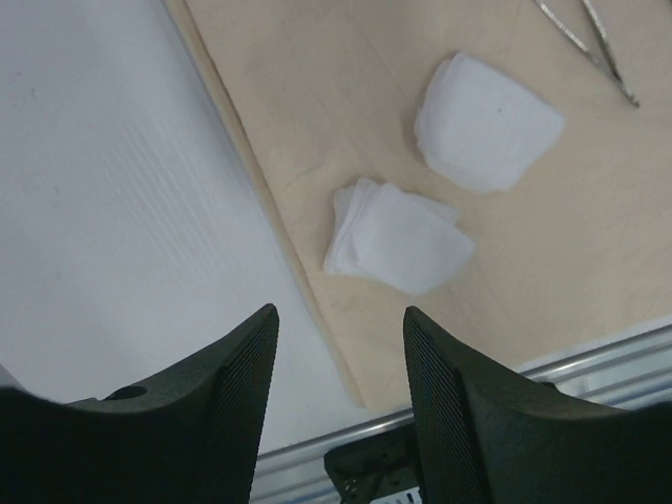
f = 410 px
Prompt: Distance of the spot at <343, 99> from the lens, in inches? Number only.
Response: 8.2

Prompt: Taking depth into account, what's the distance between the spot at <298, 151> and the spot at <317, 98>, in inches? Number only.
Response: 1.1

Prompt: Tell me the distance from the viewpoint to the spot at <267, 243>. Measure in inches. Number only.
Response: 9.5

